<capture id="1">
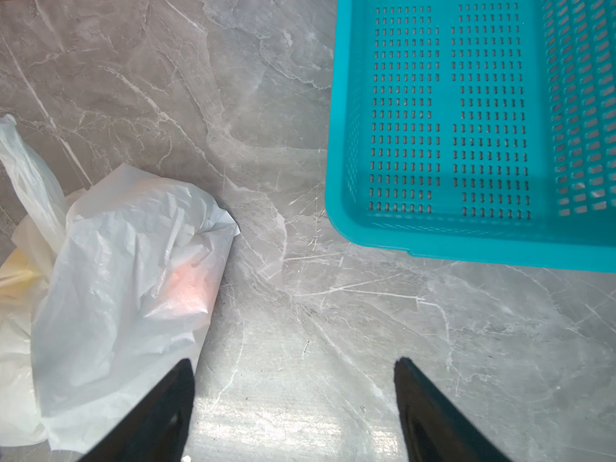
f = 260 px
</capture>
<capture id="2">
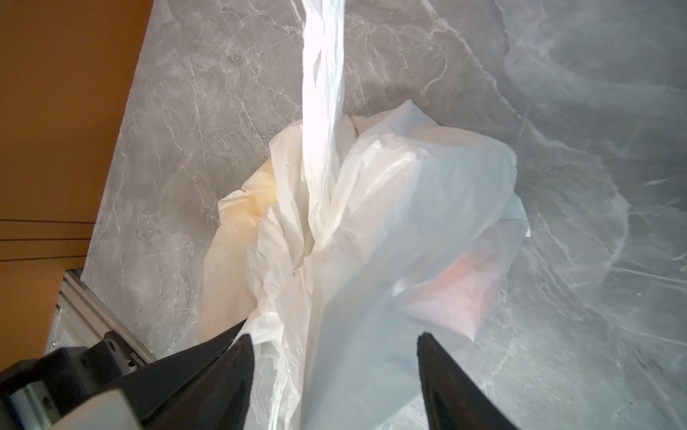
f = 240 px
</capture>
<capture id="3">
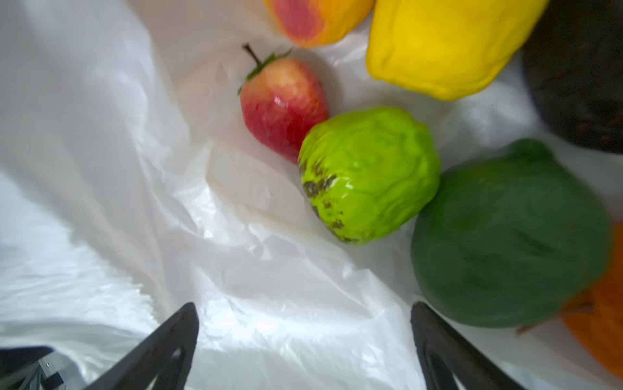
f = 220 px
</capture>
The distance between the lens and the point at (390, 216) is 112 millimetres.
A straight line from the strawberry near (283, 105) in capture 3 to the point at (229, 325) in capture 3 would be 219 millimetres long.
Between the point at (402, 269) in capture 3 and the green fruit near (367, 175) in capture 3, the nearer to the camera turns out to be the green fruit near (367, 175) in capture 3.
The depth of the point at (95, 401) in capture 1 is 180 millimetres.
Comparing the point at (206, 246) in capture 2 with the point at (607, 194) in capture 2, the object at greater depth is the point at (206, 246) in capture 2.
